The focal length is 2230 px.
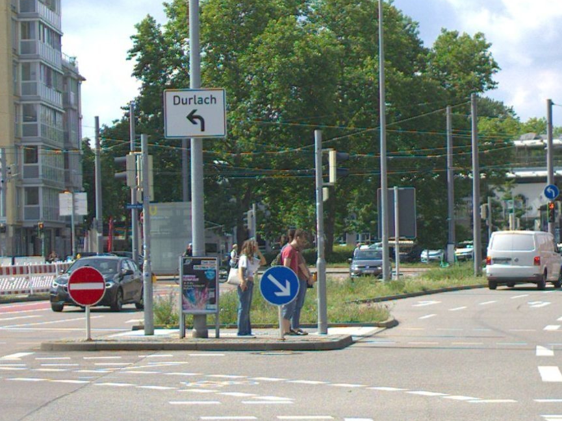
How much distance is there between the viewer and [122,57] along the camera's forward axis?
112 ft

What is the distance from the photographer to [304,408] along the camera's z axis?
2111cm

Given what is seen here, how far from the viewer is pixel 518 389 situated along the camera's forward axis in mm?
24082

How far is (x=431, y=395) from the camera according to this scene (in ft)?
75.6

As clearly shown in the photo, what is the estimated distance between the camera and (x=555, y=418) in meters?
20.2

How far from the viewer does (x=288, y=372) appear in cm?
2693

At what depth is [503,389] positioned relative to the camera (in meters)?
24.2
